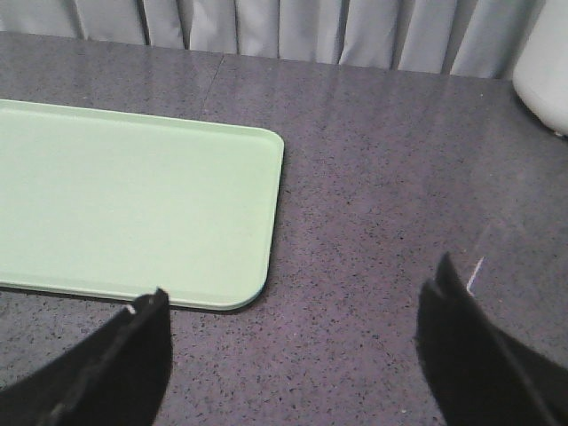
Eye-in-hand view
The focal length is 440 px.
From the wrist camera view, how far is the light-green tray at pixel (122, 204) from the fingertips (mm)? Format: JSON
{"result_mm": 345}
